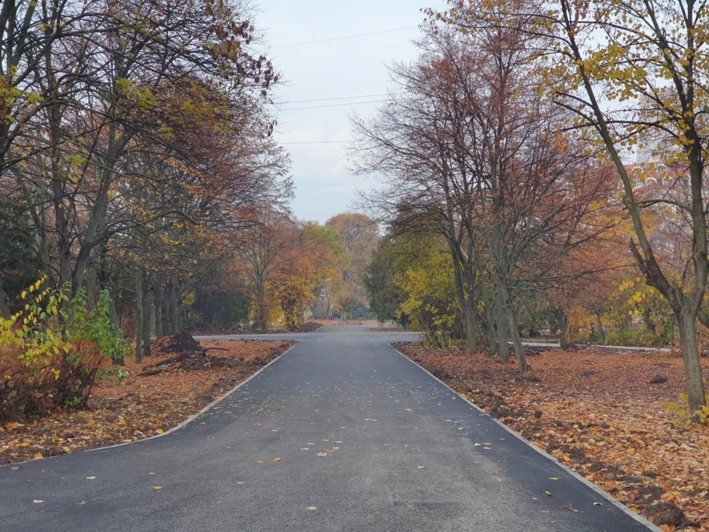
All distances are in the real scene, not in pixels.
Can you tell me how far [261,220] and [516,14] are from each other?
18.9 metres

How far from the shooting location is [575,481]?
21.6 feet

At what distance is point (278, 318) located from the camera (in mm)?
60597

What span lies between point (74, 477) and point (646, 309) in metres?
26.9

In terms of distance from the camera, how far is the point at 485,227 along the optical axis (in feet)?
62.9

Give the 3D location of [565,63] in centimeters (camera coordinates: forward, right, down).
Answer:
(1044, 337, -322)

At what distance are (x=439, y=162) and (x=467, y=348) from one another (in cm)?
922

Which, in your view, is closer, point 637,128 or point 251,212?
point 637,128

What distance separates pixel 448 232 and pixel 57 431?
18.0m

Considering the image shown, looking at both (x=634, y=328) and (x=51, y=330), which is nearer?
(x=51, y=330)

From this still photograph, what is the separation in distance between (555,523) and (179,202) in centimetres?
1716

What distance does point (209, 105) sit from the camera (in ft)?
33.1

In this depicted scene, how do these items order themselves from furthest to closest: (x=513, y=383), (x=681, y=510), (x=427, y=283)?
(x=427, y=283) → (x=513, y=383) → (x=681, y=510)

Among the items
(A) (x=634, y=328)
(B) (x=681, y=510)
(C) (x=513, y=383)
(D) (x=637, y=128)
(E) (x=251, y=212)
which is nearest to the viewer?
(B) (x=681, y=510)

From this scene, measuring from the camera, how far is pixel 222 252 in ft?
83.1

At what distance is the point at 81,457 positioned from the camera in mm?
7587

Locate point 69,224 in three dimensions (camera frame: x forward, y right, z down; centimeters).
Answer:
(1883, -820, -119)

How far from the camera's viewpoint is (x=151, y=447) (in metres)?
8.27

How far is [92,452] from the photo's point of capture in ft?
25.9

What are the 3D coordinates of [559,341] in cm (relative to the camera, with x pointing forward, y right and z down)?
(3843, 1204, 440)

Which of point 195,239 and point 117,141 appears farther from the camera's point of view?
point 195,239

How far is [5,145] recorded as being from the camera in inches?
398

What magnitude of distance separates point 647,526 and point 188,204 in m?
19.1
